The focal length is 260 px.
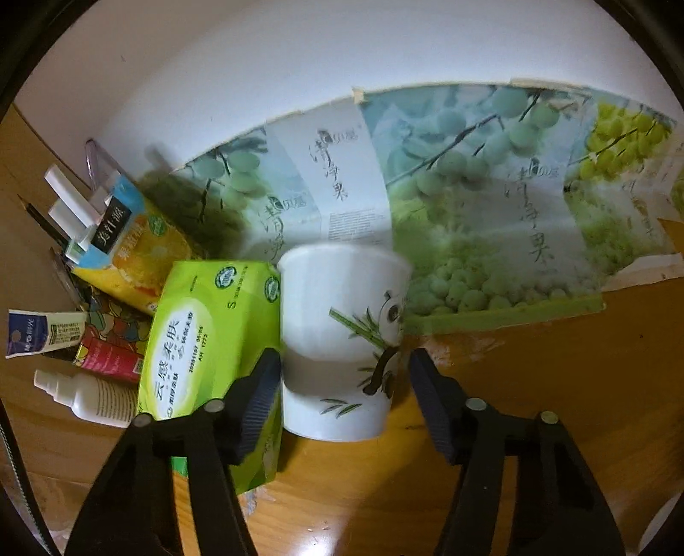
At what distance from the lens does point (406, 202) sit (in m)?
0.19

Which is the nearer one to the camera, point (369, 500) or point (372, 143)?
point (369, 500)

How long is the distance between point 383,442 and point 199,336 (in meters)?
0.12

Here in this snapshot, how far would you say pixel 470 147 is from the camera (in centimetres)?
14.3

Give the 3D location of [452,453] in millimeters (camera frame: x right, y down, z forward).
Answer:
(31, 48, 60)

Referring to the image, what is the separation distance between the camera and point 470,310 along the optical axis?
14.7cm

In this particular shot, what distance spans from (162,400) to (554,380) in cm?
22.6

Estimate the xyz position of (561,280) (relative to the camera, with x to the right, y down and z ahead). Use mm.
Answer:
(145, -4, 130)

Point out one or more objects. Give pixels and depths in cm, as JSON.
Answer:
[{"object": "green tissue pack", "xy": [204, 342], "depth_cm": 11.8}, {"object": "white panda paper cup", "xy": [342, 342], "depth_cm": 10.7}, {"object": "wooden table", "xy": [535, 363], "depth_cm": 11.9}]

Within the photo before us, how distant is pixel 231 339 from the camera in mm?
115

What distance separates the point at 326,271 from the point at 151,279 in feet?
0.46

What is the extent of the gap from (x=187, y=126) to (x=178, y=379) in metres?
0.16

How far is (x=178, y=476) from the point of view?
152 mm

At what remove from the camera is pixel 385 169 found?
0.17 meters

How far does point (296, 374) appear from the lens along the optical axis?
0.11m

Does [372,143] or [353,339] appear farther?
[372,143]

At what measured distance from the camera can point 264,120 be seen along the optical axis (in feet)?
0.44
